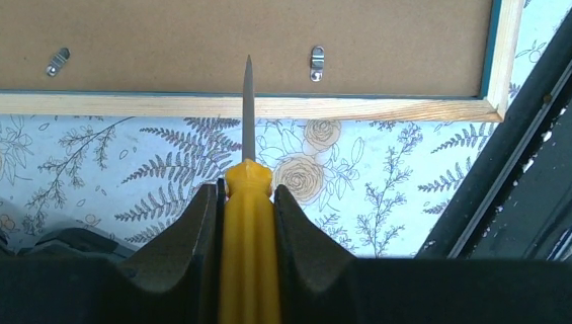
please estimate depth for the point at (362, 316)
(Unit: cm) 3.4 cm
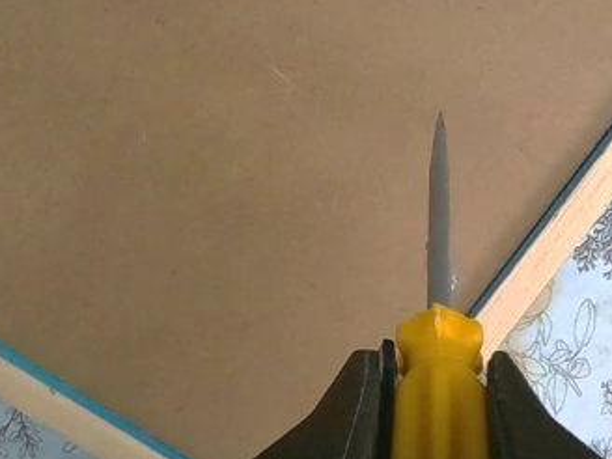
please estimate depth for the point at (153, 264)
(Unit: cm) 30.7 cm
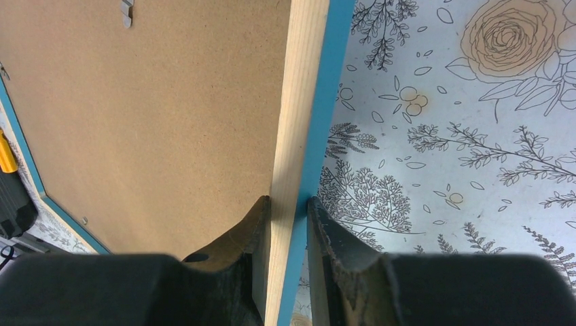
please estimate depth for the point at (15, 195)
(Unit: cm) 47.8 cm
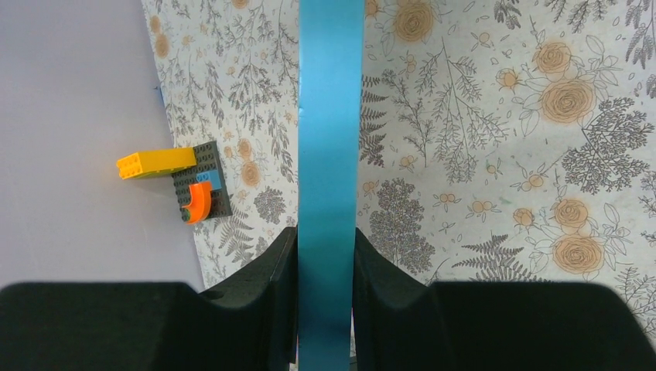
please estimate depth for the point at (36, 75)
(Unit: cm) 45.7 cm
